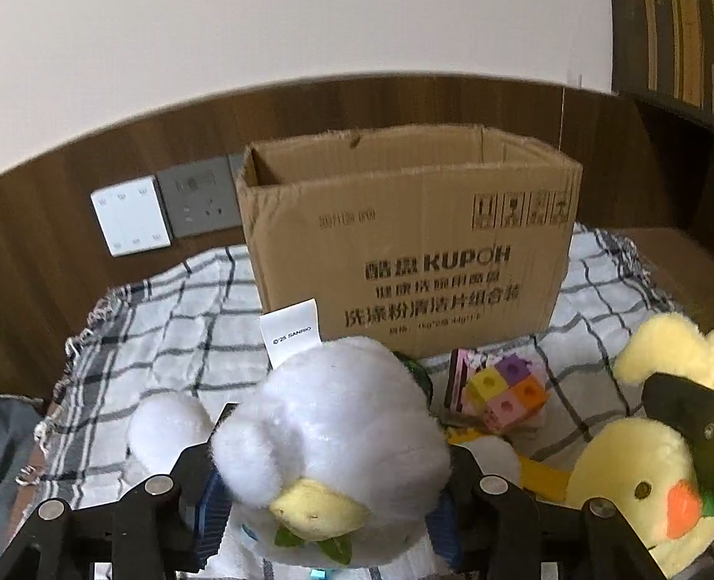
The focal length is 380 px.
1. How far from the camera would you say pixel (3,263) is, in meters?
It's about 0.276 meters away.
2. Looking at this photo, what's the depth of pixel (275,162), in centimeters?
Roughly 25.1 centimeters.
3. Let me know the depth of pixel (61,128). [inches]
10.6 inches from the camera.
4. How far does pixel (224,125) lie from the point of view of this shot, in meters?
Maybe 0.289 meters.
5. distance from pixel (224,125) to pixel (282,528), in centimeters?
30.1 centimeters
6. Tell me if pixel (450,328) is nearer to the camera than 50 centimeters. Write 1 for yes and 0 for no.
1
